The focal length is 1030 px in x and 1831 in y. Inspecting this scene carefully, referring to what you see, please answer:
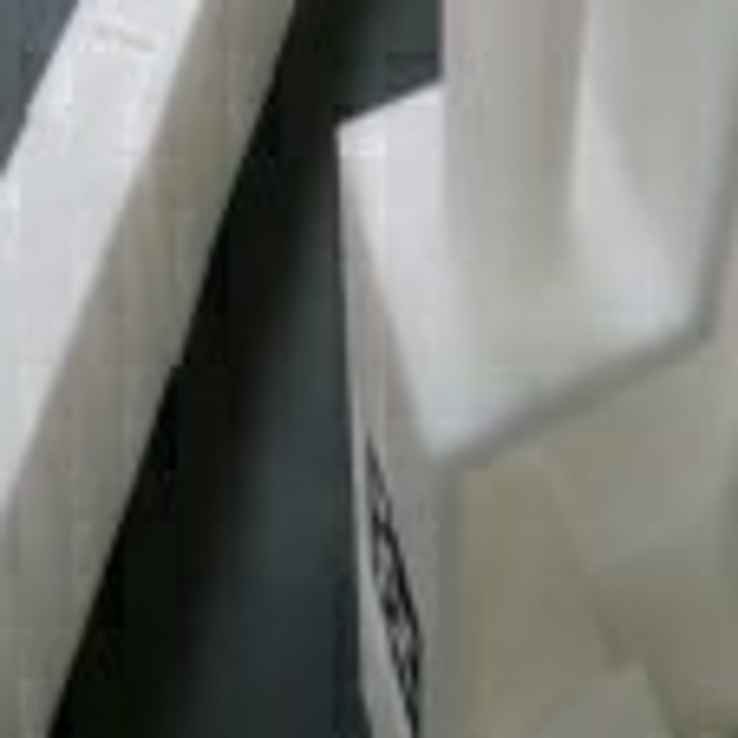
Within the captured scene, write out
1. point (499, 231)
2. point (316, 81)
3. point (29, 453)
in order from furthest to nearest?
point (316, 81) > point (29, 453) > point (499, 231)

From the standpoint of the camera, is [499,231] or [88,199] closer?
[499,231]

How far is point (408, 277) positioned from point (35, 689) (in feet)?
0.26

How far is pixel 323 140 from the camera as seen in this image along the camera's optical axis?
0.23 metres

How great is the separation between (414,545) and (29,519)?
6.4 centimetres

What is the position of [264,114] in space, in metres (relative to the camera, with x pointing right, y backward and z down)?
(-0.023, -0.234, -0.031)

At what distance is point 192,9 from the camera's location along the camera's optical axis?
0.20 m

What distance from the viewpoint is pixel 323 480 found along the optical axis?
194 mm

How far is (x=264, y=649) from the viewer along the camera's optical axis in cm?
18.1

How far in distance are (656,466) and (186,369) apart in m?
0.09

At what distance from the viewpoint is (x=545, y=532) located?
6.52 inches

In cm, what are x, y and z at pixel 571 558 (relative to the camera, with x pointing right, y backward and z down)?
(3.3, -16.4, 1.7)

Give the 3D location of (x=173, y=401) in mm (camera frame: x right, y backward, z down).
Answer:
(-37, -203, 4)

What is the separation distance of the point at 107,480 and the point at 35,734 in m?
0.03

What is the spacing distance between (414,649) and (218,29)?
9.6 cm

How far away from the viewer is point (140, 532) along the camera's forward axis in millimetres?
192

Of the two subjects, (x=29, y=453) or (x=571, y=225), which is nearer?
(x=571, y=225)

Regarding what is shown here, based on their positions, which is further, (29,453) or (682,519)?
(682,519)

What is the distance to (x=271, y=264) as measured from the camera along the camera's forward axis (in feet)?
0.71

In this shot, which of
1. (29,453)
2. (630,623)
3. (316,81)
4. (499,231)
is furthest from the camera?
(316,81)

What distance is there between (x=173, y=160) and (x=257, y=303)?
0.083 ft

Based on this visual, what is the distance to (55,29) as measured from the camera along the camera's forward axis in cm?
24.6

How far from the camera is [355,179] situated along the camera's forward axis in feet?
0.44
